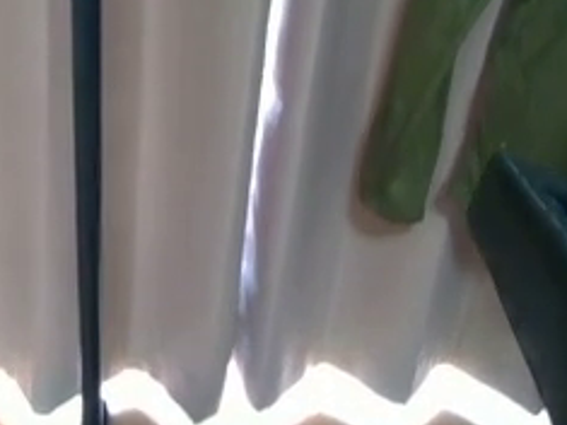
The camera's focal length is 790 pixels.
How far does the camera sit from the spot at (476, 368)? 111.7cm
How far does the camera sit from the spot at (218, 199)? 88.7cm
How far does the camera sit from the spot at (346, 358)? 110.4cm
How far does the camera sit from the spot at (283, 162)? 86.6cm
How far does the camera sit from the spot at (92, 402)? 78.6cm
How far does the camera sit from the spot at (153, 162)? 88.3cm
